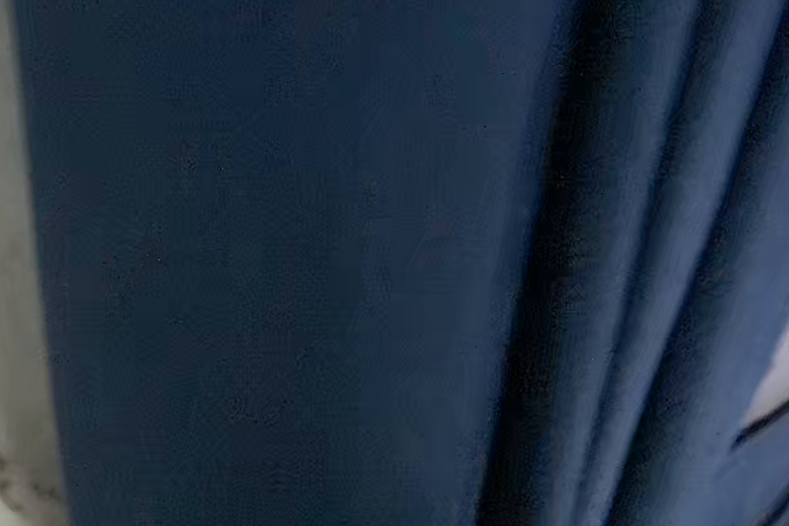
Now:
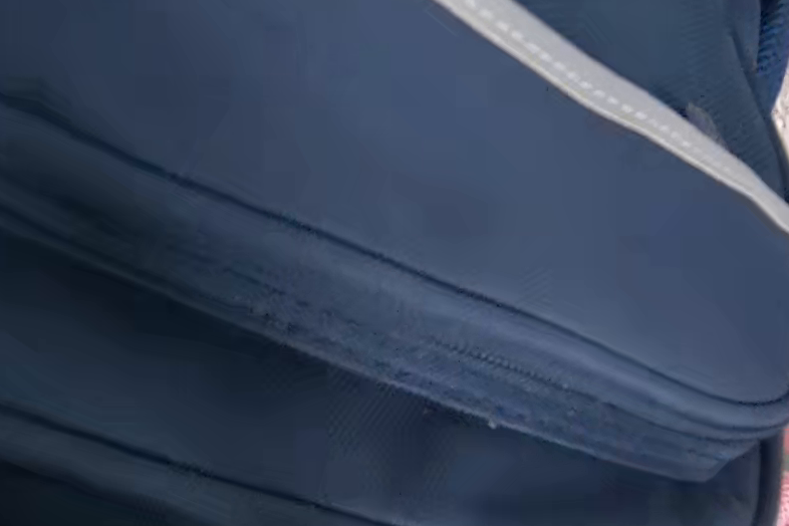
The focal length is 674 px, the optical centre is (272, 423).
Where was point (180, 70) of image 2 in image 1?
out of view
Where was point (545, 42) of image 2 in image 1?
out of view
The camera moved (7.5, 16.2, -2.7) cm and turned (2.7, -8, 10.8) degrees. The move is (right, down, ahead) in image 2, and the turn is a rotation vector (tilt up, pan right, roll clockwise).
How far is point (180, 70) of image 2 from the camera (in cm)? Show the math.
Same point in image 1: out of view, so can't triangulate
Depth by eye ≈ 8.2 cm
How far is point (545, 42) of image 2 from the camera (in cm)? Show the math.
Same point in image 1: out of view, so can't triangulate
Depth by eye ≈ 11.2 cm
